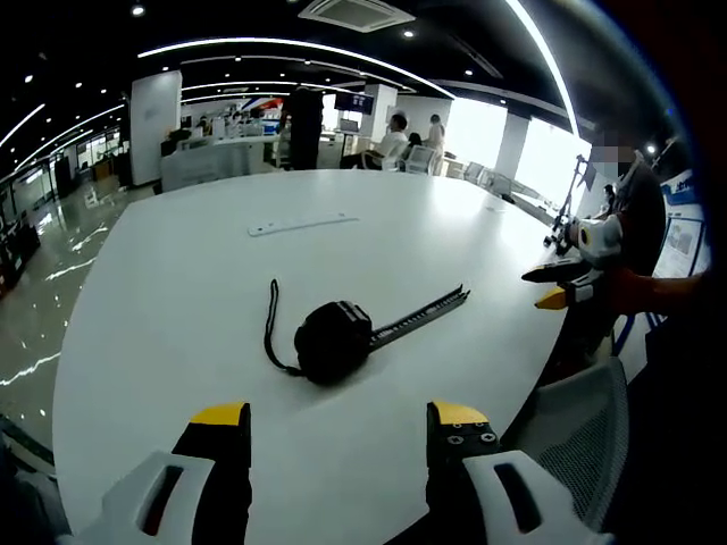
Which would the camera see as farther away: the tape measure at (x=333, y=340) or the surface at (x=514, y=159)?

The surface at (x=514, y=159)

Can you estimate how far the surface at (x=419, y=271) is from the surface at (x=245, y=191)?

651 millimetres

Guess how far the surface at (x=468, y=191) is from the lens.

1159 millimetres

